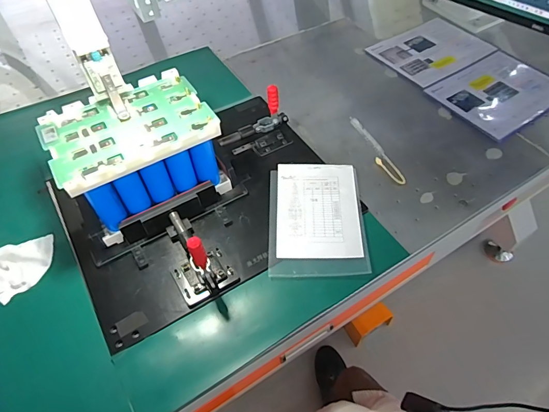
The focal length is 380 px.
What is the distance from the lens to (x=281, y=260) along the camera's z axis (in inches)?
25.06

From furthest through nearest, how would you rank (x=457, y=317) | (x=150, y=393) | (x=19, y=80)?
(x=457, y=317) > (x=19, y=80) > (x=150, y=393)

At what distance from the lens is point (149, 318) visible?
58.9cm

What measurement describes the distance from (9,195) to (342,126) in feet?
2.207

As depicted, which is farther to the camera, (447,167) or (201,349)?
(447,167)

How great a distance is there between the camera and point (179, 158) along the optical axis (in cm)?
63.0

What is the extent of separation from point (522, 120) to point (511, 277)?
878mm

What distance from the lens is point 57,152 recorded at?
58.2 cm

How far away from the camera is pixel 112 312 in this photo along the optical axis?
599 mm

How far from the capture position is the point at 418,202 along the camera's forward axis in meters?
0.706

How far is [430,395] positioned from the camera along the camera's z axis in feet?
4.071

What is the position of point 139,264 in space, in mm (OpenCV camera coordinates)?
(-220, 96, 639)

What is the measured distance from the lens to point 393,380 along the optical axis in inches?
48.99

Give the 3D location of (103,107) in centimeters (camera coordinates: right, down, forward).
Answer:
(-27.8, -16.1, 63.8)

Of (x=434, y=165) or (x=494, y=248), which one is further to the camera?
(x=494, y=248)

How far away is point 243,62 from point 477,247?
1145mm

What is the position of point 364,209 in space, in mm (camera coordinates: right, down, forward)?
(166, 7, 695)

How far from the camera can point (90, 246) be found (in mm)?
659

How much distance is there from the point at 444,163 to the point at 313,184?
272 millimetres

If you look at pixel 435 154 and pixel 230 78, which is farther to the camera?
pixel 230 78

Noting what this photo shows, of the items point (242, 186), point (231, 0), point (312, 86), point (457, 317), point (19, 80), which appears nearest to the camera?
point (242, 186)

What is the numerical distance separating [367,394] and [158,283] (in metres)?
0.439

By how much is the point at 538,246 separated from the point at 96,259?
147.5 centimetres
